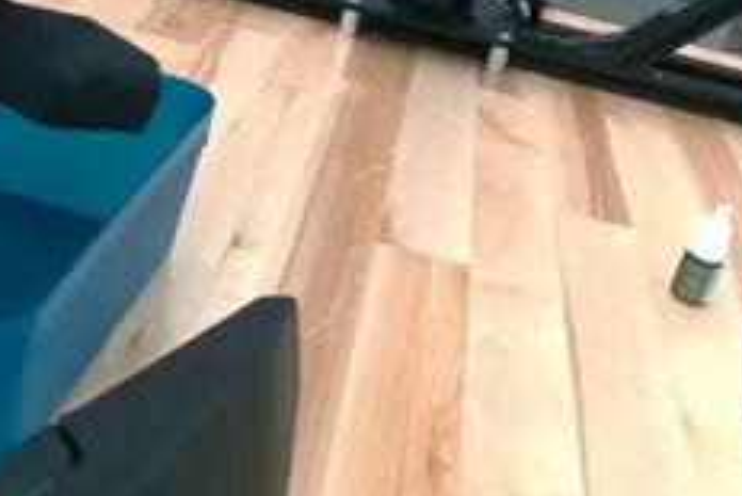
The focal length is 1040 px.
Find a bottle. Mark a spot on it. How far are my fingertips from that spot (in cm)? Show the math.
Where the fingertips would meet: pixel (534, 348), depth ≈ 11.0 cm
Bottle: pixel (705, 257), depth ≈ 48.5 cm
Ahead = object depth - fingertip depth = 48.5 - 11.0 = 37.5 cm
Right of the fingertips ≈ 11.5 cm
Down from the fingertips ≈ 2.3 cm
Total distance = √(ahead² + right² + down²) = √(37.5² + 11.5² + 2.3²) = 39.3 cm
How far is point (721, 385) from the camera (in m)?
0.438
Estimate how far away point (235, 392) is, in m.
0.083
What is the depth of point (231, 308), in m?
0.402
